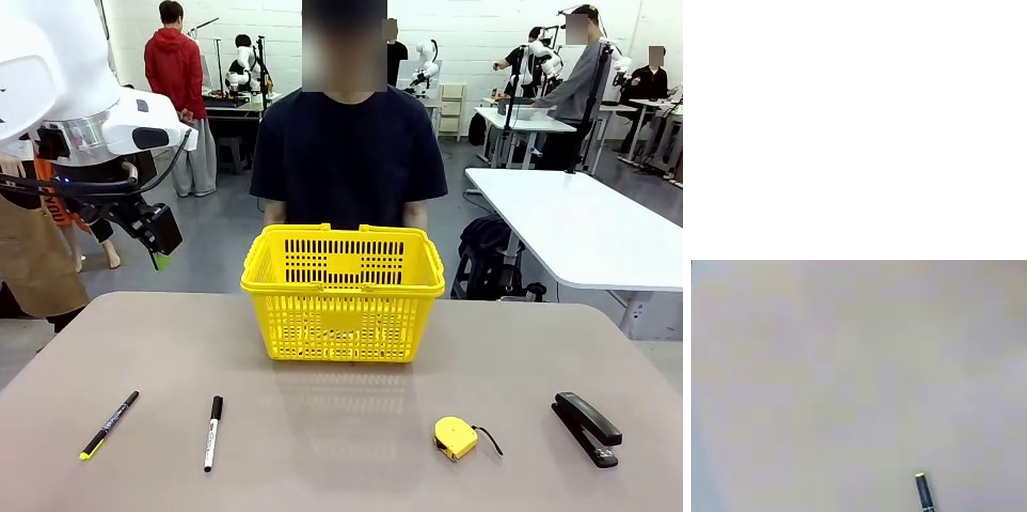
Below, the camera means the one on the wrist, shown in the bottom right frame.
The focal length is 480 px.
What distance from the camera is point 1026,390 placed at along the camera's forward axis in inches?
16.47

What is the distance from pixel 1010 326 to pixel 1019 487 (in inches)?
5.97

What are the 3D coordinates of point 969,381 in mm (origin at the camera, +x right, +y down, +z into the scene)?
(104, -5, 440)

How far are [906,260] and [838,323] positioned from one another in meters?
0.096

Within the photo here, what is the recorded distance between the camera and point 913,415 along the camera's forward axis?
0.459 meters

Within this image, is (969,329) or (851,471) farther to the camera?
(851,471)

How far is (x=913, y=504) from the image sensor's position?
45.2cm

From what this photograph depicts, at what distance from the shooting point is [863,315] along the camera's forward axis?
0.489 metres

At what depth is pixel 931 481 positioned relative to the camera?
0.446m

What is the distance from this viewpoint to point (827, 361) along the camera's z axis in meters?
0.501

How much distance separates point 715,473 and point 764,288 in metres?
0.225

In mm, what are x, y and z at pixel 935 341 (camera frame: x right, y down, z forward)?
(73, -43, 456)

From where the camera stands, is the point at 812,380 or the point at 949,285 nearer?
the point at 949,285

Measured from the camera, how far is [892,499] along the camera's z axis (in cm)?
46.1

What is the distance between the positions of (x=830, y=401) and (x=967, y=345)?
152mm

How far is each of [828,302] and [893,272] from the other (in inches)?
3.06

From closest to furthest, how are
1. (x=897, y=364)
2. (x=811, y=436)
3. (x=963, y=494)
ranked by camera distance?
(x=963, y=494)
(x=897, y=364)
(x=811, y=436)

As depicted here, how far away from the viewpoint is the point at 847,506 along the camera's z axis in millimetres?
479

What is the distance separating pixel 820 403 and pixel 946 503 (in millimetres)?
167

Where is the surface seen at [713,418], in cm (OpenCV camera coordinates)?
(-17.6, 3.5, 55.7)

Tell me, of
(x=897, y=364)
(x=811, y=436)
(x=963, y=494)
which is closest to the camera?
(x=963, y=494)

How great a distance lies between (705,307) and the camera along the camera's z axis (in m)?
0.577

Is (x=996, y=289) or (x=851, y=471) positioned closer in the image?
(x=996, y=289)
